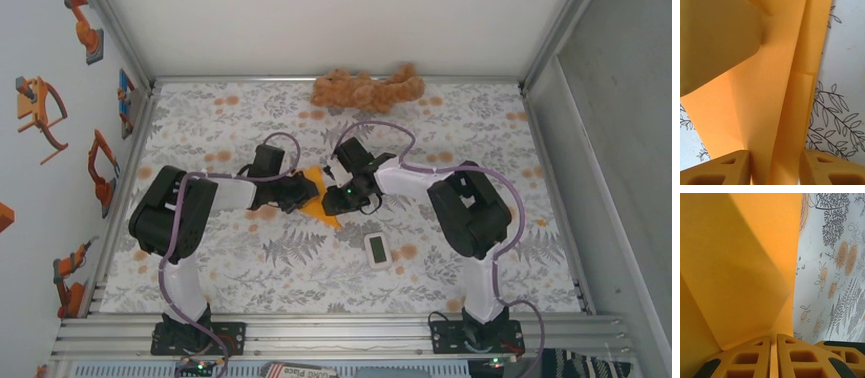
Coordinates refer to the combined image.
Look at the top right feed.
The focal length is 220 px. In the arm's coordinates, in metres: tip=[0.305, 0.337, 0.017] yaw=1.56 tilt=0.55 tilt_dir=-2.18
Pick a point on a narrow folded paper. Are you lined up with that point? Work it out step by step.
Narrow folded paper: at (780, 92)
Going straight down, the gripper lands at: (778, 158)
Error right in the picture ≈ 0.002 m
Error up in the picture ≈ 0.030 m
Picture right, in the arm's axes = (cos(yaw), sin(yaw)) = (cos(1.56), sin(1.56)) = (0.011, 1.000)
Picture up, in the arm's axes = (-sin(yaw), cos(yaw)) = (-1.000, 0.011)
Move = error right × picture right + error up × picture up = 0.002 × (0.011, 1.000) + 0.030 × (-1.000, 0.011) = (-0.030, 0.002) m
New position = tip + move = (0.305, 0.337) + (-0.030, 0.002) = (0.275, 0.339) m
Distance to move = √((-0.030)² + 0.002²) = 0.030 m
Lined up (within 0.02 m)? 0.030 ≥ 0.02, so no
